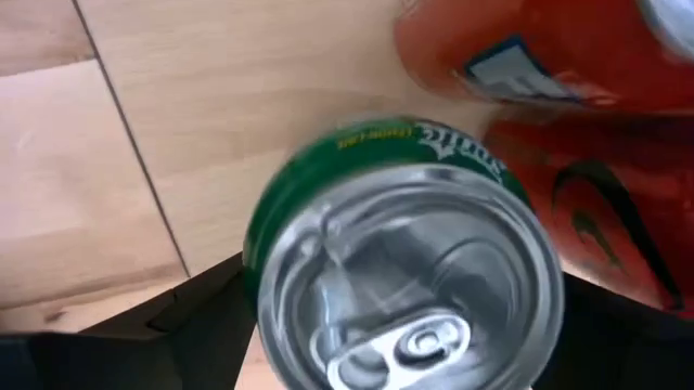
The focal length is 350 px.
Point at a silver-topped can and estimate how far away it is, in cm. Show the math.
Location: (401, 260)
Edges: (244, 252), (554, 252)
Span in the image = 554 − 244 = 310 px
Physical span ≈ 6.5 cm
Distance = focal length × physical span / span in the image = 350 × 6.5 / 310 = 7.3 cm
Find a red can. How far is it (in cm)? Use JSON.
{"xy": [634, 75], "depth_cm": 6.3}
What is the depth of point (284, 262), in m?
0.068
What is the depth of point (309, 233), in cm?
6.8
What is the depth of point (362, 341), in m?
0.066
